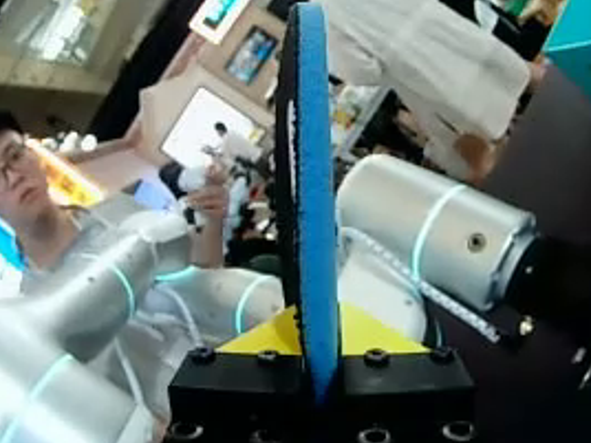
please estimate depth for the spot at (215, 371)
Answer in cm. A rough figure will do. Around 9cm
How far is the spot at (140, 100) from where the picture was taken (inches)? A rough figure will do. Around 279in
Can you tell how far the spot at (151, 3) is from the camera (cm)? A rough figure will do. Around 646cm
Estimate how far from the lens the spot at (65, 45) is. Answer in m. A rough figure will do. Around 5.96m
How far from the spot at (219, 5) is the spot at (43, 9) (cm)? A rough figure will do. Around 271cm
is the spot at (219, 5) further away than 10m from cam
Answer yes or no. No
